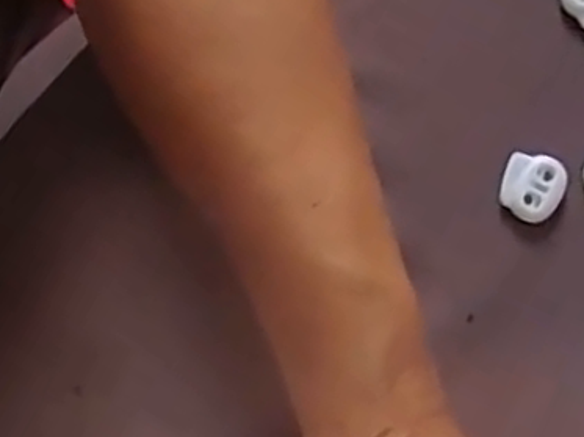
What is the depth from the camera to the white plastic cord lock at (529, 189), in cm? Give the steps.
Opposite edges: (533, 154), (533, 225)
Real size across the view ~ 2.3 cm
Size in pixels = 225 - 154 = 71 px
Focal length ~ 1010 px
Distance from the camera = focal length * real size / size in pixels = 1010 * 2.3 / 71 = 32.7 cm
